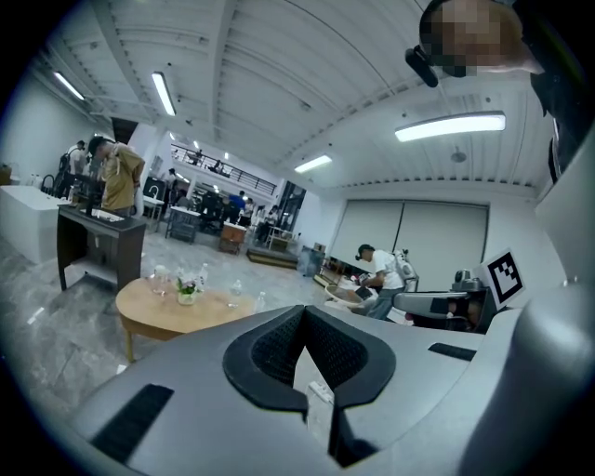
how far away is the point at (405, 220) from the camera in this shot I'd say 2.58 m.
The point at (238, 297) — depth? Roughly 0.90 m from the viewpoint.
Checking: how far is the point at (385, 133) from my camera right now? Close to 1.56 m.
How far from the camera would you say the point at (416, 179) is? It's 2.25 m away.
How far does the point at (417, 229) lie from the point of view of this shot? Depth: 2.35 m.
